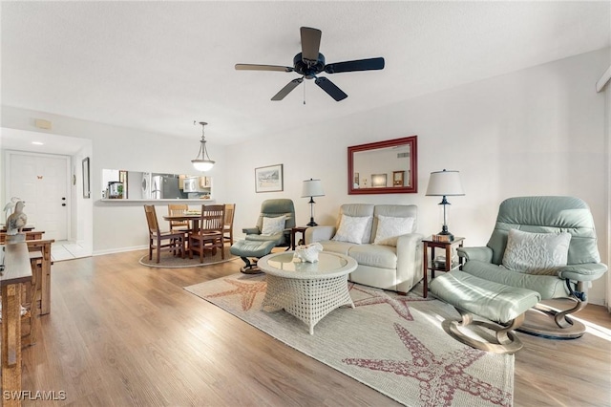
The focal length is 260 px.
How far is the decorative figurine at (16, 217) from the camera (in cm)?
232.8
